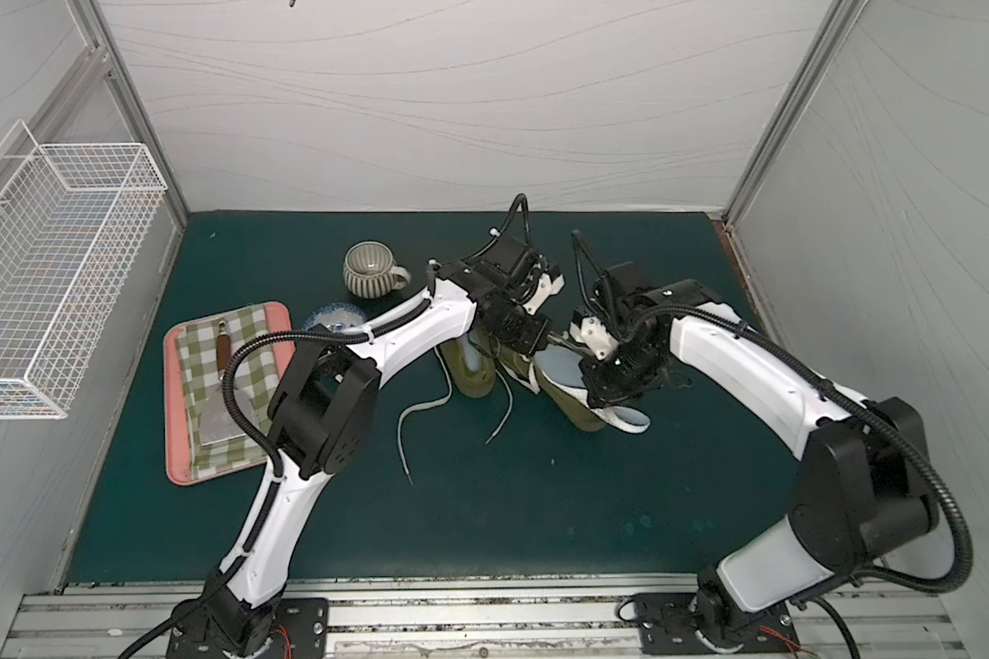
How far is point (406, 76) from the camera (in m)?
1.00
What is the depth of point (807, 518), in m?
0.48
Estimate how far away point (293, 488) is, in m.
0.59
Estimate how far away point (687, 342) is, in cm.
60.1
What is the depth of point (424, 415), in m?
0.95
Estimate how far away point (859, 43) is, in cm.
91.7
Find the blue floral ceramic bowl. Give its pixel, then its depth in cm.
(331, 315), 103.1 cm
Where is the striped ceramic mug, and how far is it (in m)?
(370, 268), 1.142 m
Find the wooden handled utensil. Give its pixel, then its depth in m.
(223, 348), 1.007 m
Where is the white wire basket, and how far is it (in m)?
(6, 312), 0.692 m
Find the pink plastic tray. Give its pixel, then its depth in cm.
(277, 317), 106.3 cm
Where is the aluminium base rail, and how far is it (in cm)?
(42, 636), 76.0 cm
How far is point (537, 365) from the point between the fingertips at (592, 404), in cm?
10.1
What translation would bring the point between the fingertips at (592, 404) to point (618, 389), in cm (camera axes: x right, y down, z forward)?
0.9, -4.2, -9.6
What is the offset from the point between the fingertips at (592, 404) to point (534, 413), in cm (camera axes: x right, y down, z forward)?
-7.3, 3.3, 7.5
